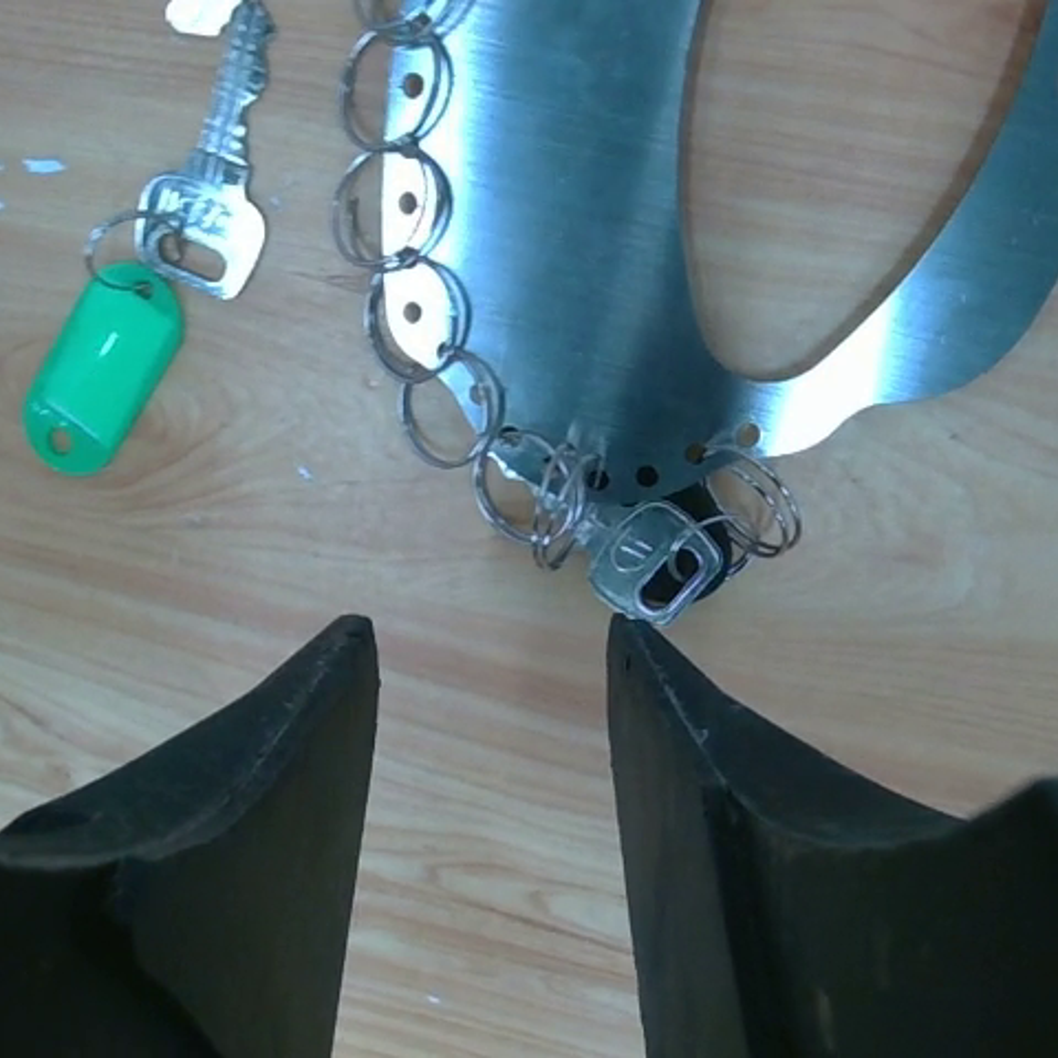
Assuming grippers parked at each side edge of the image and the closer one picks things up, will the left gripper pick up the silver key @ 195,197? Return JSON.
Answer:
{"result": "yes"}
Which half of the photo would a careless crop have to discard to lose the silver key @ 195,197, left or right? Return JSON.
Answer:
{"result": "left"}
